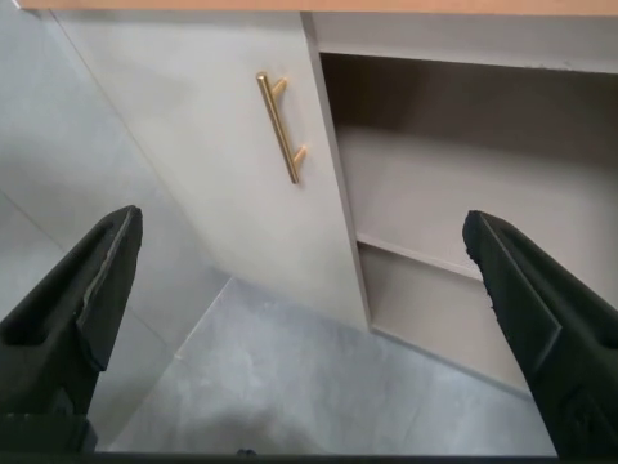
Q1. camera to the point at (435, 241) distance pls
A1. It's 59.0cm away.

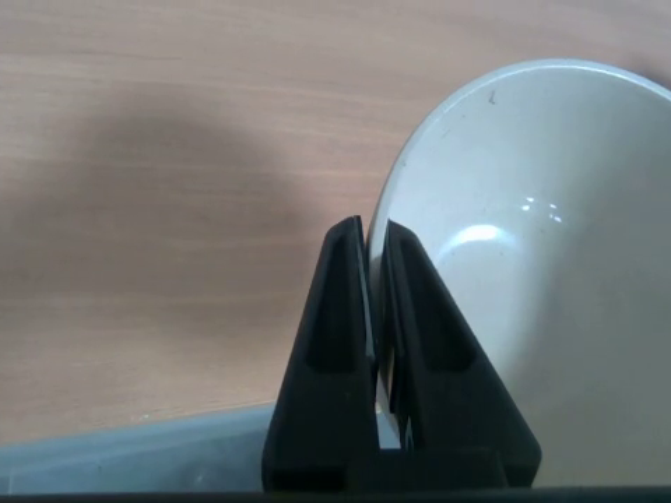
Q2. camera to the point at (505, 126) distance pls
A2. It's 15.3cm away.

